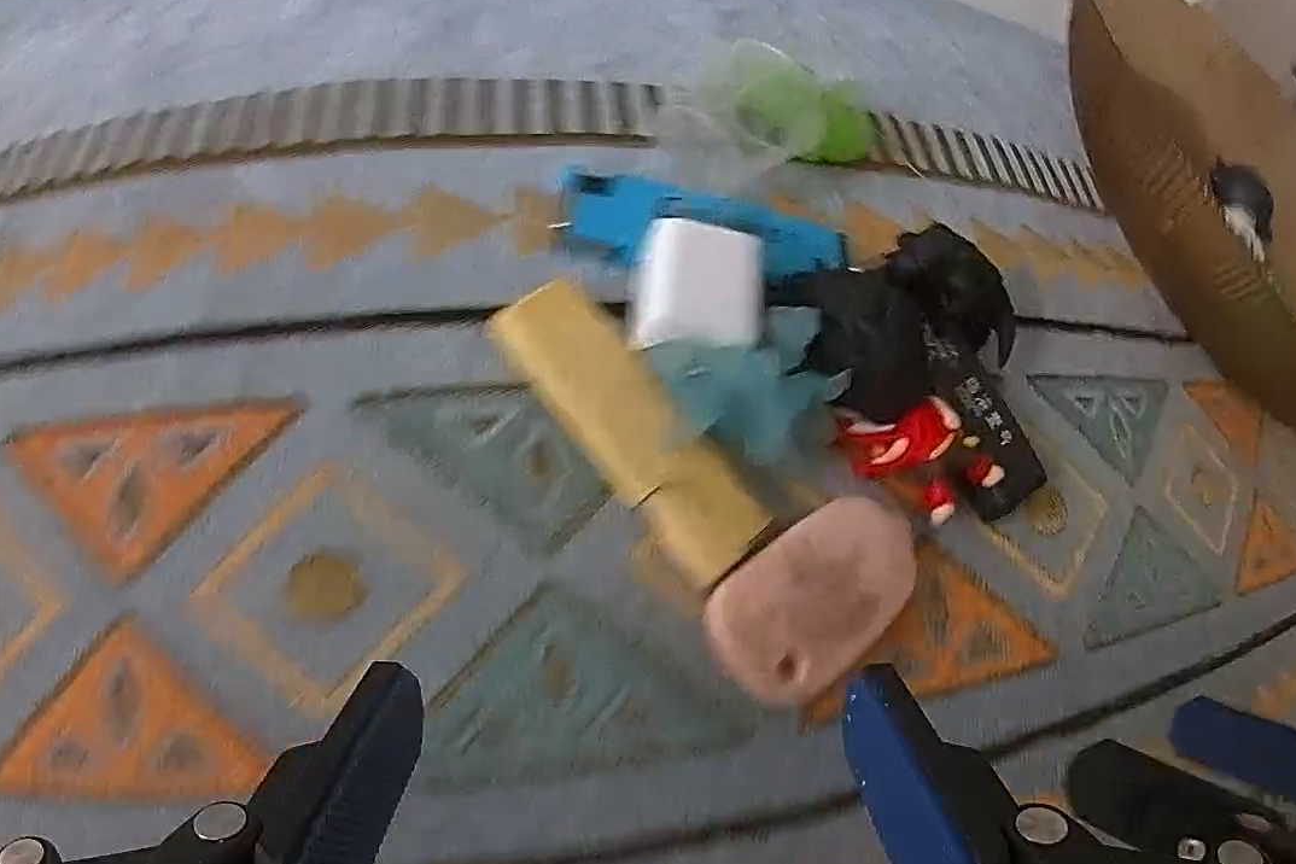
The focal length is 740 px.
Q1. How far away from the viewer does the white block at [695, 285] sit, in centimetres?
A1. 16.7 cm

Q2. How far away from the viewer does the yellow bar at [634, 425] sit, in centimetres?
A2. 16.7 cm

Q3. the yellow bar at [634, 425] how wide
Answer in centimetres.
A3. 2.3 cm

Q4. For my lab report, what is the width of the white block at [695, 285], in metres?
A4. 0.032 m

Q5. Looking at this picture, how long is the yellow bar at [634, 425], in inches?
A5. 3.1 in

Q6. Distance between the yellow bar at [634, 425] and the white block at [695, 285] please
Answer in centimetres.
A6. 3.6 cm

